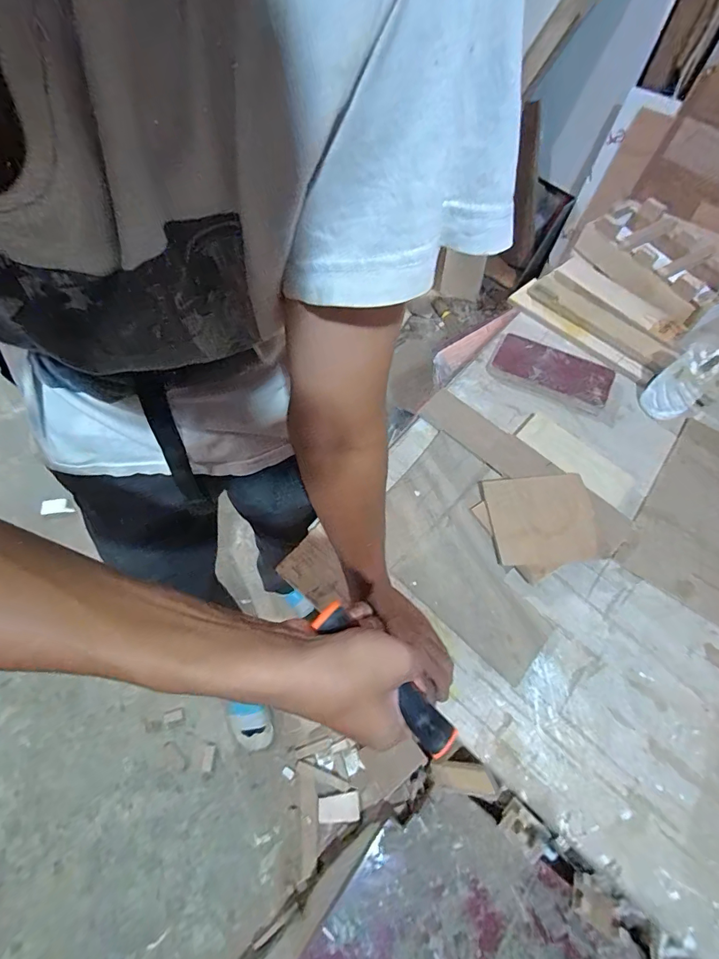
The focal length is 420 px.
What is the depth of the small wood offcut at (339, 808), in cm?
99.5
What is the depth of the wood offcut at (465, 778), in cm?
90.4
